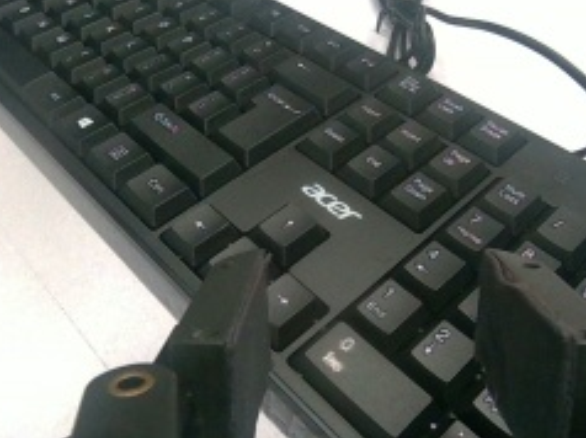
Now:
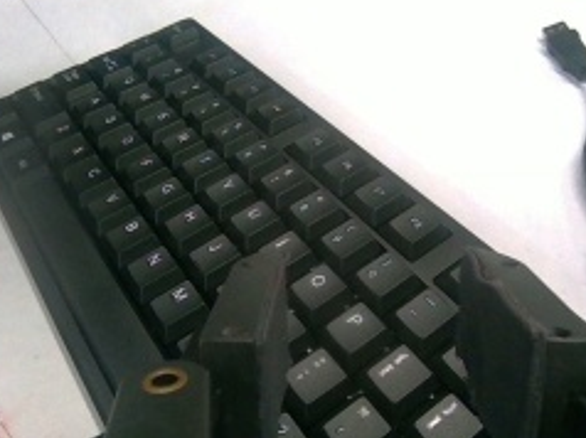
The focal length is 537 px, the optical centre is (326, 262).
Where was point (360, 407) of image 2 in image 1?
[184, 75]
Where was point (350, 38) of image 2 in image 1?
out of view
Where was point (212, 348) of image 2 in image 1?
on the gripper
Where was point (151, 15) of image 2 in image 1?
out of view
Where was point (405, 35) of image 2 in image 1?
out of view
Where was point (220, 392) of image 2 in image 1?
on the gripper
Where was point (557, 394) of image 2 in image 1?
on the gripper
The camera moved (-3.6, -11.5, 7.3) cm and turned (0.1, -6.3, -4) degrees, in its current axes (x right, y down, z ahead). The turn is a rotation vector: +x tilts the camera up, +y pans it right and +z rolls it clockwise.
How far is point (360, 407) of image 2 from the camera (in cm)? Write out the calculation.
In image 1: (184, 75)
Lens distortion: small
Without the rotation = (184, 75) rotated by (-0.1, 6.3, 4) degrees = (259, 73)
Parallax in y = 73 - 407 = -334 px
Pixels from centre = 73 - 262 = -189 px
Depth = (focal length * move down - pixels from centre * move ahead) / parallax = (537 * (-11.5) - (-189) * 7.3) / (-334) = (-6175.5 - (-1379.7)) / (-334) = -4795.8 / (-334) = 14.4 cm
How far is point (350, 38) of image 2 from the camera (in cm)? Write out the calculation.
In image 1: out of view, so can't triangulate
Estimated depth ~ 30.0 cm
